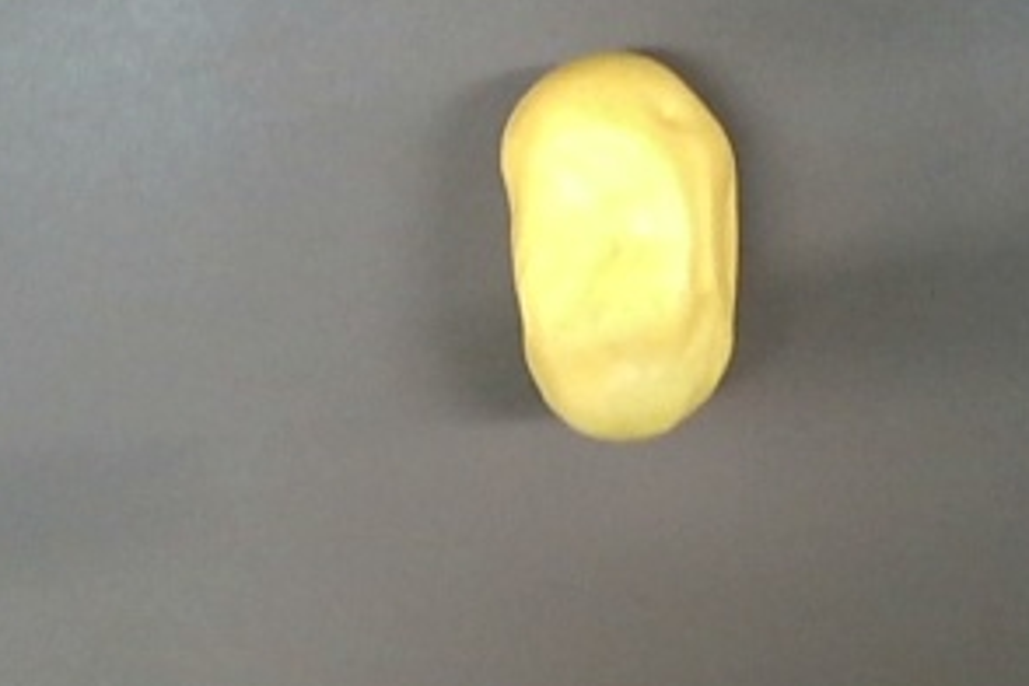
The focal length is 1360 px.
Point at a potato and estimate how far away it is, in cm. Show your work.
Pixel: (610, 152)
Edges: (610, 53), (636, 440)
Size in the image = √((636 - 610)² + (440 - 53)²) = 388 px
Real size ≈ 8.9 cm
Distance = focal length × real size / size in the image = 1360 × 8.9 / 388 = 31.2 cm
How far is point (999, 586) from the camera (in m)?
0.371
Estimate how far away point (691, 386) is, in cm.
31.1
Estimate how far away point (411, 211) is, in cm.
35.1
